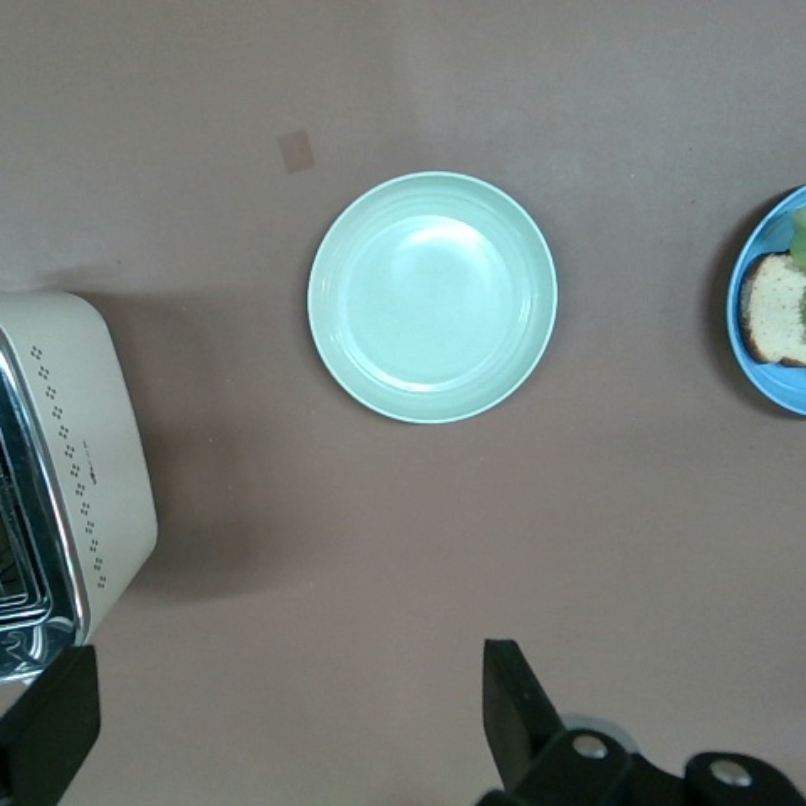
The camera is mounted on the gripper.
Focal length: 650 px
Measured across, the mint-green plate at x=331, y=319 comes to 7.8 inches.
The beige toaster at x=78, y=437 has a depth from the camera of 17.0 inches.
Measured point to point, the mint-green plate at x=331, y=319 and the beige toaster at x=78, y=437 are 8.5 inches apart.
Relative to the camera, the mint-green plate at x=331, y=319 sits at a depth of 20.9 inches.
